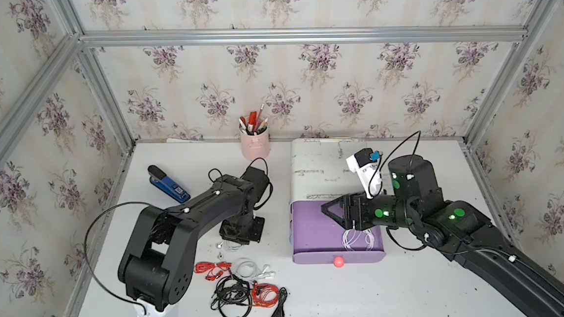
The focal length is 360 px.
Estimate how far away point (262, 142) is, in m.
1.114
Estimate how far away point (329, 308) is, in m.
0.868
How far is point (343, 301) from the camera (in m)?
0.880
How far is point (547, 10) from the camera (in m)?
0.904
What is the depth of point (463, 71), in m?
1.088
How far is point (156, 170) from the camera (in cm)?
108.8
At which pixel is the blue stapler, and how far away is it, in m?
(158, 177), 1.075 m
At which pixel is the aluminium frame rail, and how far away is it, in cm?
(89, 38), 95.3 cm
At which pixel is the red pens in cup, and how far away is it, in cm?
(251, 124), 113.7 cm
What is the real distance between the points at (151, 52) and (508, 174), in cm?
111.5
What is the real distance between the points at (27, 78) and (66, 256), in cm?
44.9
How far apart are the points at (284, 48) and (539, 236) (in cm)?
86.4
